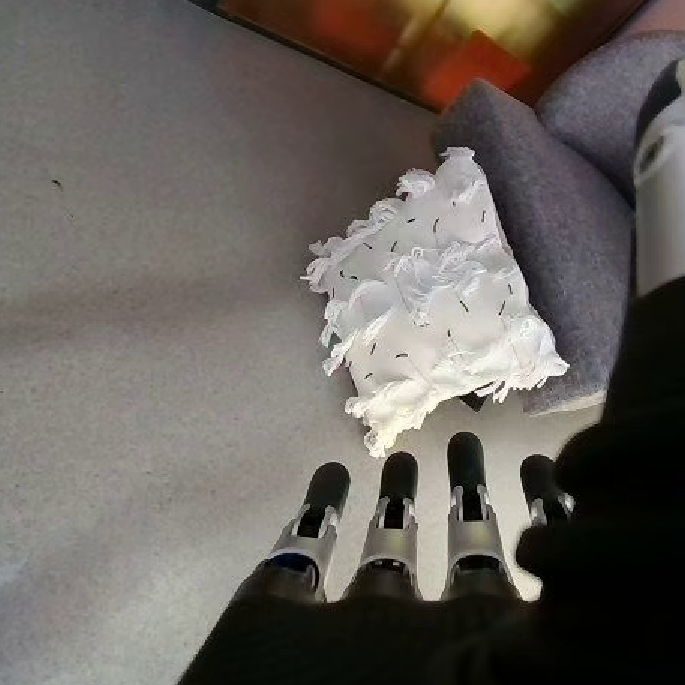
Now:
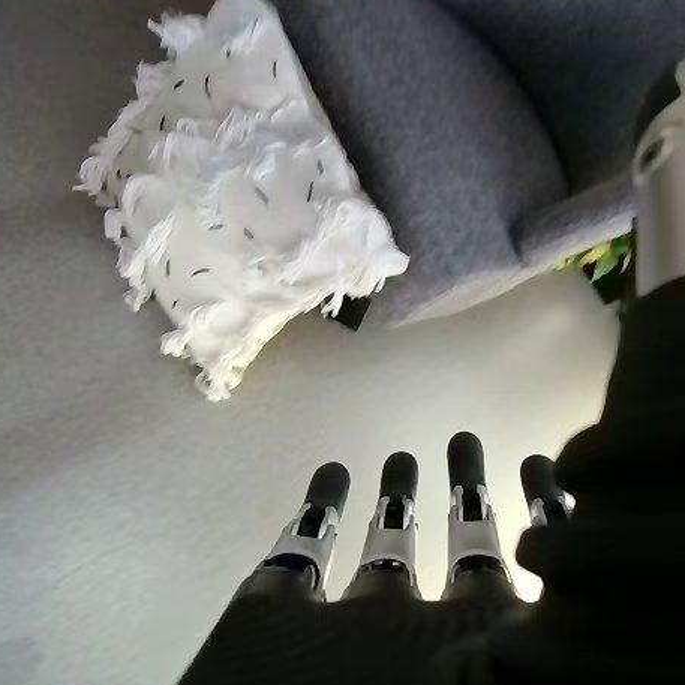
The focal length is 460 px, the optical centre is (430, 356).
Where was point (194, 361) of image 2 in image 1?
[365, 422]
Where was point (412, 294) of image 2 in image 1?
[559, 392]
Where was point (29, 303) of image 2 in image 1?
[264, 362]
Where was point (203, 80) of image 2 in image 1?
[433, 220]
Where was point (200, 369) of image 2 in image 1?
[369, 429]
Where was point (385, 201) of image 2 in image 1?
[548, 316]
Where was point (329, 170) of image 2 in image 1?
[516, 292]
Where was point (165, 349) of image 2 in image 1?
[348, 410]
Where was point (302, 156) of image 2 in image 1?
[498, 281]
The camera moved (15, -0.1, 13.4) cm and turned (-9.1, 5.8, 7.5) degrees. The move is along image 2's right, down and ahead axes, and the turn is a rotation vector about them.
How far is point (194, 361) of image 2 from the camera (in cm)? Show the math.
Match in image 1: (365, 422)
Lens distortion: small
Without the rotation = (365, 422) rotated by (9.1, -5.8, -7.5) degrees = (322, 360)
Disparity in x = 322 - 194 = 128 px
Pixels from centre = 322 - 430 = -108 px
Depth = (focal length * move right - pixels from centre * move ahead) / disparity = (460 * 15 - (-108) * 13.4) / 128 = (6900 - (-1447.2)) / 128 = 8347.2 / 128 = 65.2 cm
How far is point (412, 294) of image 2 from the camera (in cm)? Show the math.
Match in image 1: (559, 392)
Lens distortion: small
Without the rotation = (559, 392) rotated by (9.1, -5.8, -7.5) degrees = (509, 305)
Disparity in x = 509 - 412 = 97 px
Pixels from centre = 509 - 430 = 79 px
Depth = (focal length * move right - pixels from centre * move ahead) / disparity = (460 * 15 - 79 * 13.4) / 97 = (6900 - 1058.6) / 97 = 5841.4 / 97 = 60.2 cm
